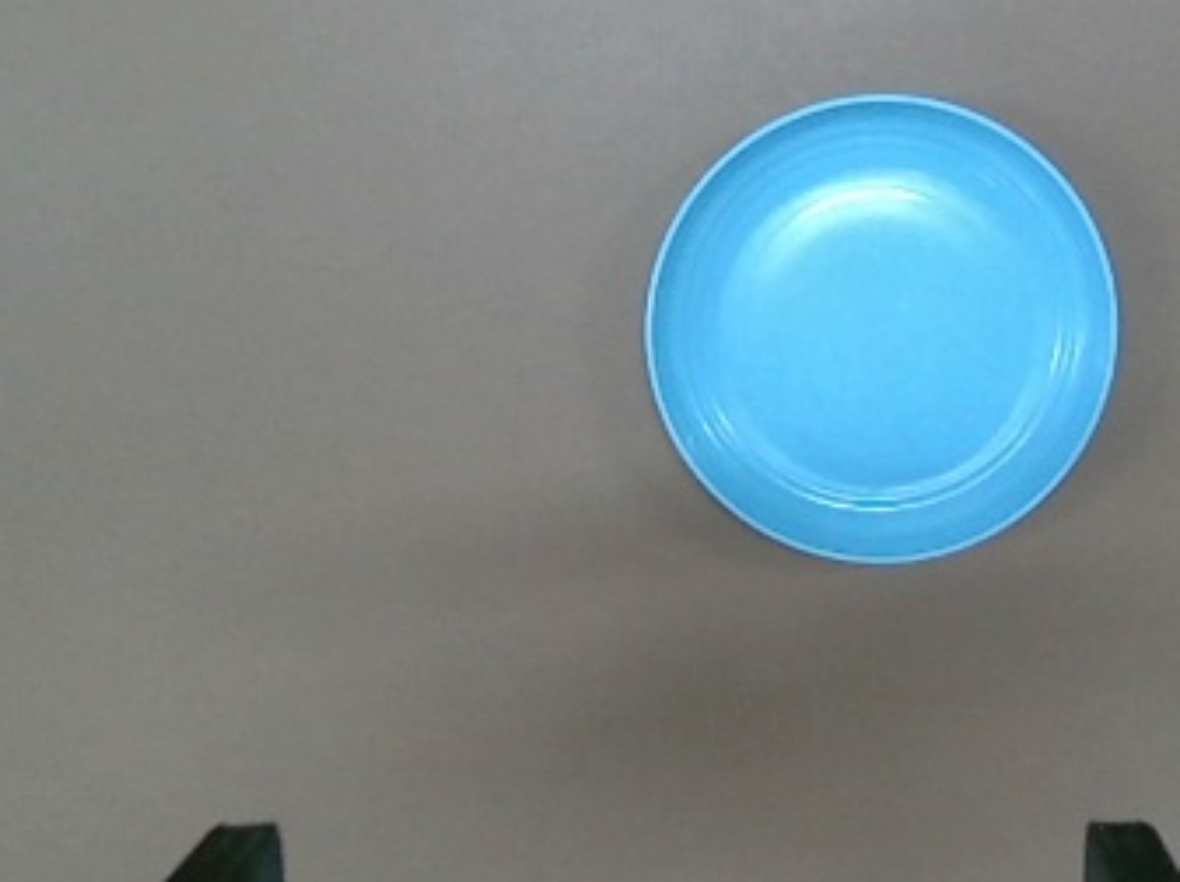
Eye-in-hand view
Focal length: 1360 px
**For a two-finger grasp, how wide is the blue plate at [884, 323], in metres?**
Best guess: 0.194 metres.

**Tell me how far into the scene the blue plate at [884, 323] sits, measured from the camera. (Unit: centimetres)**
About 58.5 centimetres from the camera.

